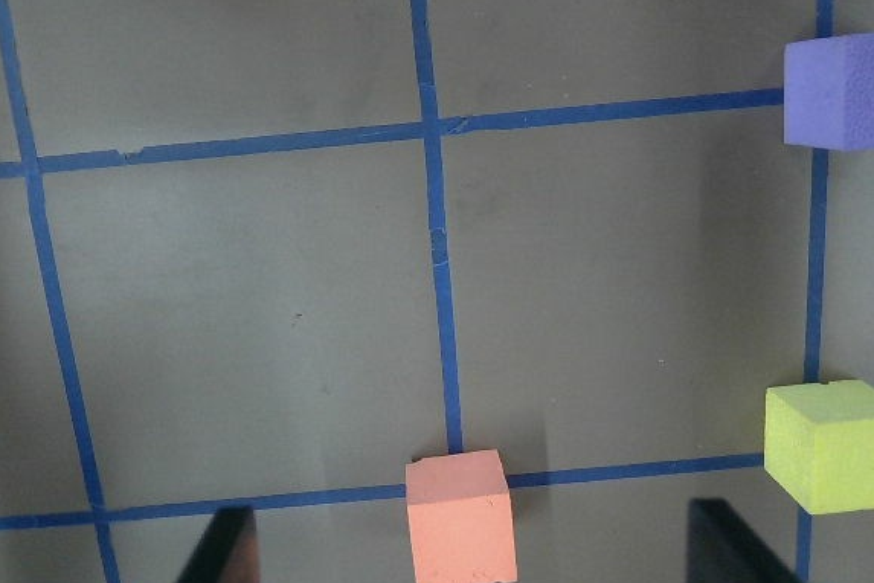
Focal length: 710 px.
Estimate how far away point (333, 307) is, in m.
0.453
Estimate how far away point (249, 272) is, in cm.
44.7
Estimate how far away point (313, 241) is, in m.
0.444
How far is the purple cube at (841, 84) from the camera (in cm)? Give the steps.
True span ~ 5.9 cm
Edge pixels: (841, 35), (841, 150)
Span in pixels = 150 - 35 = 115 px
Depth = focal length * true span / span in pixels = 710 * 5.9 / 115 = 36.4 cm
